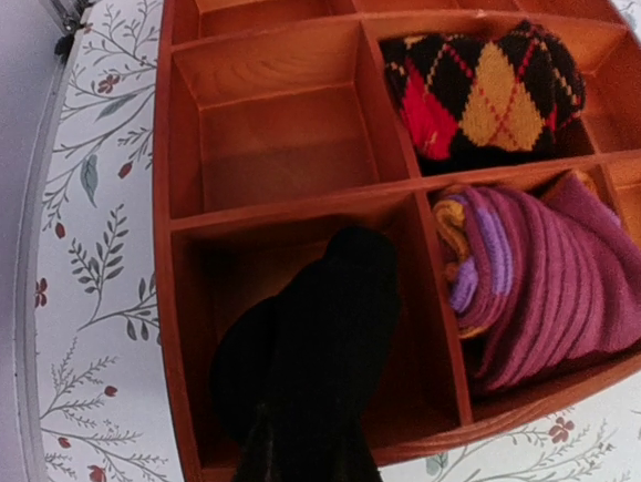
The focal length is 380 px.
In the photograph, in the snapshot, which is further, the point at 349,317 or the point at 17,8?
the point at 17,8

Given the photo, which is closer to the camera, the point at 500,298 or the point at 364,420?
the point at 500,298

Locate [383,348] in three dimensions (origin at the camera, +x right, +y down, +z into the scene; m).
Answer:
(0.017, 0.030, 0.100)

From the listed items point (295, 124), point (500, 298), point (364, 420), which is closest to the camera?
point (500, 298)

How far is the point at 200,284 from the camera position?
0.470 ft

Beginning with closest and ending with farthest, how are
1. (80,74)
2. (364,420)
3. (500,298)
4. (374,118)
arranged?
(500,298)
(364,420)
(374,118)
(80,74)

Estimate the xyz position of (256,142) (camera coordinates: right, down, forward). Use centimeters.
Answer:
(-3.1, -4.8, 17.9)

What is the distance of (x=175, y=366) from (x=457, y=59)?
0.477ft

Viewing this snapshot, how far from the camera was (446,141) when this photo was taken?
0.452 feet

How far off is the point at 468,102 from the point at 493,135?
0.02 metres

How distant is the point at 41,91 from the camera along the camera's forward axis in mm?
235

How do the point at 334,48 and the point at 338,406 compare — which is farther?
the point at 334,48

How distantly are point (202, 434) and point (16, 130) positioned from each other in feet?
0.84

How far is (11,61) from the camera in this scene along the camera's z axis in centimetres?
19.4

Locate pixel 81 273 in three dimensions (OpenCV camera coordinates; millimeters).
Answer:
(-123, 17, 167)

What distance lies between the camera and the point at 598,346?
0.11 meters

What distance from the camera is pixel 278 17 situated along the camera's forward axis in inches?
7.96

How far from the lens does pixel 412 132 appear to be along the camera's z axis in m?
0.13

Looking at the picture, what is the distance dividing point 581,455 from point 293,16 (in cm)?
29.6

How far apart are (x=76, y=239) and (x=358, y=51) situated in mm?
173

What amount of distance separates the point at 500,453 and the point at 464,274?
10.5 centimetres

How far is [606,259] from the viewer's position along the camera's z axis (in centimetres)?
11.2

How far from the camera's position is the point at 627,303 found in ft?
0.35
